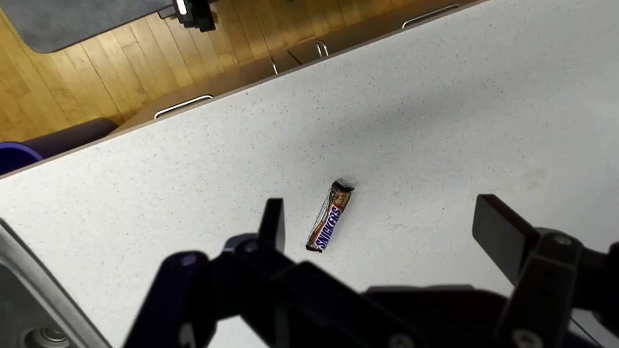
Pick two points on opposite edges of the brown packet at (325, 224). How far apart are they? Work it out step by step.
Physical size ≈ 11.8 cm
Endpoints: (313, 251), (344, 184)
Size in the image = √((344 − 313)² + (251 − 184)²) = 74 px
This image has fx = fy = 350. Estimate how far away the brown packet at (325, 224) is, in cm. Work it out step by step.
Depth = focal length × physical size / size in the image = 350 × 11.8 / 74 = 55.8 cm
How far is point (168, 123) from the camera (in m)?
0.473
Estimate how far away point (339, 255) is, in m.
0.592
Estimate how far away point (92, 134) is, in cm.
120.3
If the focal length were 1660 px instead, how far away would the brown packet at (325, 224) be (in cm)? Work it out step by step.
Depth = focal length × physical size / size in the image = 1660 × 11.8 / 74 = 264.7 cm
